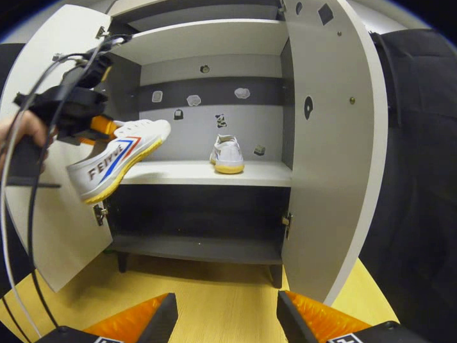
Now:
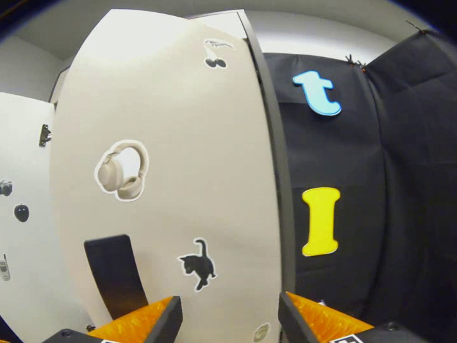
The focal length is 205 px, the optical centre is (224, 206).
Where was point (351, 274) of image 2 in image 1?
hidden
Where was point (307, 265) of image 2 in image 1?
hidden
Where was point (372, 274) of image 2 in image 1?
hidden
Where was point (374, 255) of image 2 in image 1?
hidden
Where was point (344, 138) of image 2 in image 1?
hidden
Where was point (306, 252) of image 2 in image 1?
hidden
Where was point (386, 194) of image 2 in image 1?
hidden
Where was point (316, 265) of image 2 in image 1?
hidden
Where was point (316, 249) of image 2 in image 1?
hidden
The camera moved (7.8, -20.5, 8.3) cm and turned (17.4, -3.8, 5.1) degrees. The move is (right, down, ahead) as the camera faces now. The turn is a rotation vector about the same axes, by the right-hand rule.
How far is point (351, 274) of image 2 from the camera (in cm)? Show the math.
Same point in image 1: hidden, so can't triangulate
Depth ~ 76.6 cm
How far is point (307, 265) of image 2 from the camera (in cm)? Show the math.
Same point in image 1: hidden, so can't triangulate
Depth ~ 77.9 cm
